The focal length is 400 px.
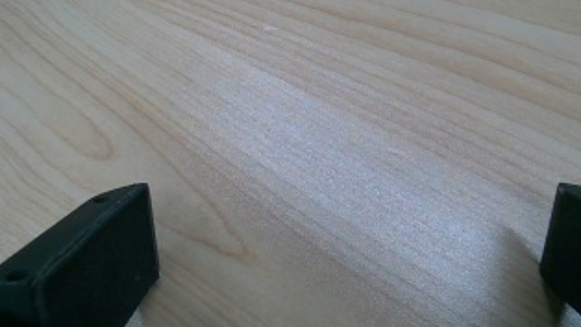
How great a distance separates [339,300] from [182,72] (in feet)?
0.269

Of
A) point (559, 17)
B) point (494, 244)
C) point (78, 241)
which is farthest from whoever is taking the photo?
point (559, 17)

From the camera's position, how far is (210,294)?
95 millimetres

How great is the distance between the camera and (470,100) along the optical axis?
116 millimetres

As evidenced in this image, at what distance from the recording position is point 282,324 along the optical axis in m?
0.091

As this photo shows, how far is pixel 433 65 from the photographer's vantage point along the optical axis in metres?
0.122

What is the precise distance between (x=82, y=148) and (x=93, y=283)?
2.46 inches

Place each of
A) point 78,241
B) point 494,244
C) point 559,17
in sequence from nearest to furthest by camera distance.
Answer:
point 78,241 < point 494,244 < point 559,17

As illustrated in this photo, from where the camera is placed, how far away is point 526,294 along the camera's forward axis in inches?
3.55

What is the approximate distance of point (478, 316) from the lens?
3.49 inches

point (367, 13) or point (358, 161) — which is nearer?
point (358, 161)

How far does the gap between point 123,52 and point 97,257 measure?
8.7 cm

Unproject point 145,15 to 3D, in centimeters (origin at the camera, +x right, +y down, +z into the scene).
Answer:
(-4.9, -5.0, 13.9)

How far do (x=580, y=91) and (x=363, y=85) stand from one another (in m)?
0.065

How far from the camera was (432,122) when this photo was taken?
113 mm

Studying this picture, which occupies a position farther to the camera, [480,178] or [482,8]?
[482,8]

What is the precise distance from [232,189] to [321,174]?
0.078ft

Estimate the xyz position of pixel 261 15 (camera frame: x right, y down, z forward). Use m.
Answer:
(-0.009, -0.050, 0.136)

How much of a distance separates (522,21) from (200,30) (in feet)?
0.350

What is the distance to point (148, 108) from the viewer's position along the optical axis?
0.396ft

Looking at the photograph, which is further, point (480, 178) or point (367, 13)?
point (367, 13)

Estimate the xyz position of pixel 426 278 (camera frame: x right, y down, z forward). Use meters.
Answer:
(0.032, 0.027, 0.093)

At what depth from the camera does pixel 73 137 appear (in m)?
0.117
